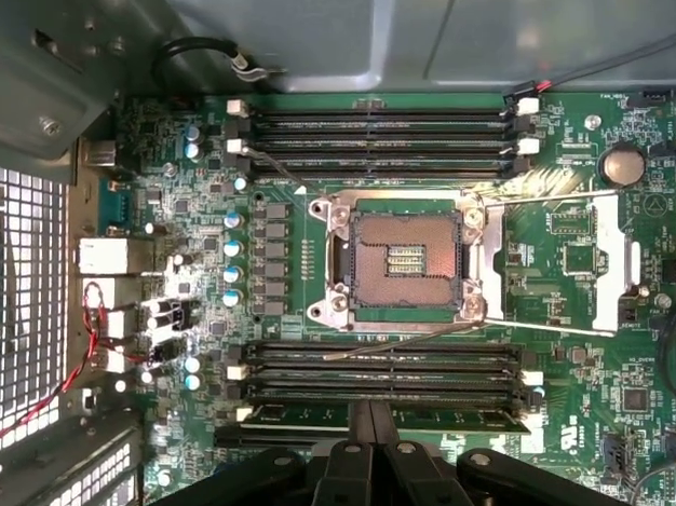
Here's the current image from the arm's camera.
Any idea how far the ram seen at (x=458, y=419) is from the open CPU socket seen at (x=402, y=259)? Going straight from the ram seen at (x=458, y=419) to the open CPU socket seen at (x=402, y=259) covers 0.084 m.
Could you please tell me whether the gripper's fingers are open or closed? They look closed
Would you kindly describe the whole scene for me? The view looks into a metal computer case holding a large circuit board. An uncovered processor socket sits near the middle, with banks of long black memory slots above and below it. Black gripper fingers reach in from the bottom edge, and a red cable runs along the left side.
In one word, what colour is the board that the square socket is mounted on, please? Green
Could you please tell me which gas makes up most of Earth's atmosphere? Nitrogen
